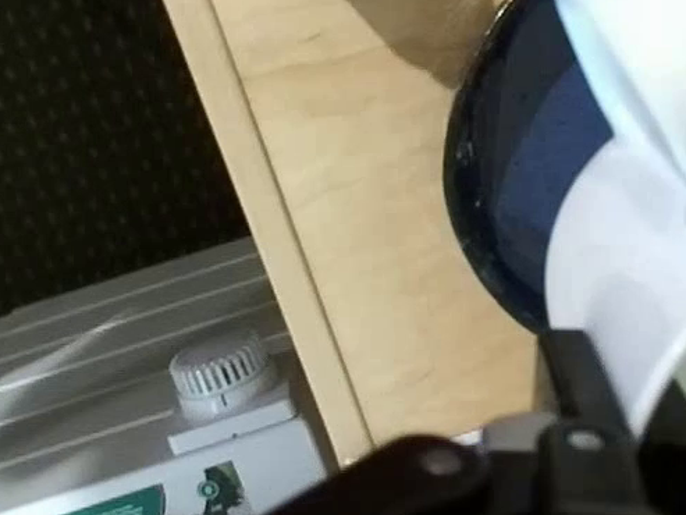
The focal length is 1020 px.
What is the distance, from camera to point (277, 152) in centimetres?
47.9

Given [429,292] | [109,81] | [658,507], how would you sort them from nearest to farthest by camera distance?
[658,507], [429,292], [109,81]

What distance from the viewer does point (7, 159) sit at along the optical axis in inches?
47.51

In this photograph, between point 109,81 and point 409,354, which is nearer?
point 409,354

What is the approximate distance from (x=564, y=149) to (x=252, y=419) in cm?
26.4

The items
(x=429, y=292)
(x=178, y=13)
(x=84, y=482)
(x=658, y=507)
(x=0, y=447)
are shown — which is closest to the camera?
(x=658, y=507)

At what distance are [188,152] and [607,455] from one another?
1123 mm

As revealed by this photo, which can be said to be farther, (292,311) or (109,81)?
(109,81)

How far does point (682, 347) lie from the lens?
14.0cm

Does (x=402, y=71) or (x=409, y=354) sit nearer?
(x=402, y=71)

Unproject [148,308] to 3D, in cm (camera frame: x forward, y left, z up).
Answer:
(92.0, 17.1, -4.5)

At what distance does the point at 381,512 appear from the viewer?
109mm

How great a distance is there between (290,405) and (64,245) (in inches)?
27.43

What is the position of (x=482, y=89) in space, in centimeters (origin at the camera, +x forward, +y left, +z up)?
(43.0, -5.9, 7.1)

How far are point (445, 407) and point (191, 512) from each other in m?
0.204

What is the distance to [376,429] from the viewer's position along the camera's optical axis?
0.525 m

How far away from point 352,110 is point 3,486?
0.369m

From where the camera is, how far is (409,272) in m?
0.498

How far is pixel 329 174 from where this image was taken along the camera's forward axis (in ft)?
1.586

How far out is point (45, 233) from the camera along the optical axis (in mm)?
1234

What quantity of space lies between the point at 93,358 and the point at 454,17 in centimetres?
50.0

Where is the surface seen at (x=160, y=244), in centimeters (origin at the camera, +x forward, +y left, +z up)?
(124.6, 21.6, 1.5)

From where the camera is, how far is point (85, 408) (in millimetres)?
754
